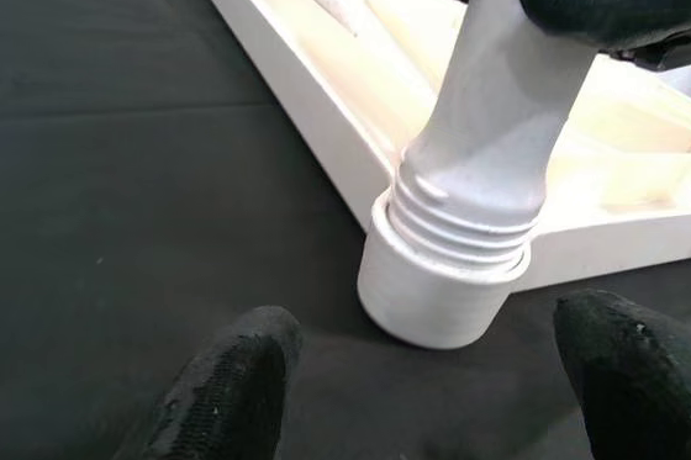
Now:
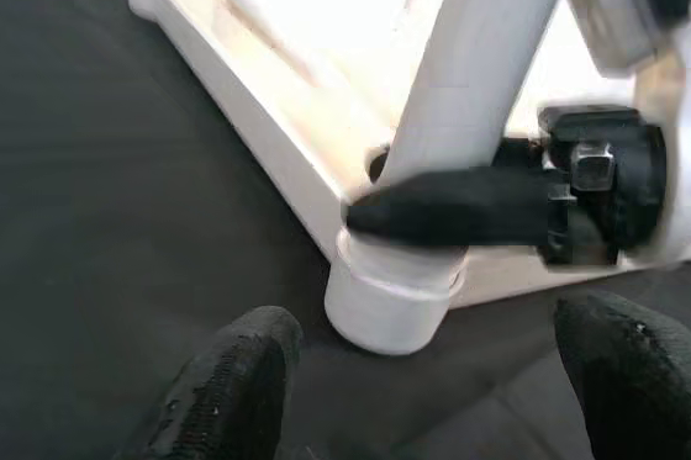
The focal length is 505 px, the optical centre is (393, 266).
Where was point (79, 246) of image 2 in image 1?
[124, 228]
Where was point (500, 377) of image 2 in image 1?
hidden
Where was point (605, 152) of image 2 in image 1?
moved
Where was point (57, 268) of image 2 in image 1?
[102, 253]
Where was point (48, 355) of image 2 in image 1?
[96, 350]
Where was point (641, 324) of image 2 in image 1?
on the gripper
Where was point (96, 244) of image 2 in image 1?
[142, 226]
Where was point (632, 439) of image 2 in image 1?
on the gripper
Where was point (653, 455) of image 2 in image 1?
on the gripper
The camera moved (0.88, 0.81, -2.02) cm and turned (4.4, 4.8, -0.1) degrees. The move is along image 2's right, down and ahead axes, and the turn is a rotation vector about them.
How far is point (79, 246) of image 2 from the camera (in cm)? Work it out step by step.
Match in image 1: (124, 228)
Lens distortion: small
With the camera's turn undone = (124, 228) rotated by (-4.4, -4.8, 0.1) degrees = (68, 265)
Disparity in y = 265 - 246 = 19 px
Pixels from centre = 265 - 266 = -1 px
Depth = (focal length * move down - pixels from centre * move ahead) / disparity = (505 * 0.81 - (-1) * (-2.02)) / 19 = (409.05 - 2.02) / 19 = 407.03 / 19 = 21.4 cm
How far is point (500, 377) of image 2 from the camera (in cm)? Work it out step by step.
Match in image 1: hidden, so can't triangulate
Depth ~ 22.6 cm
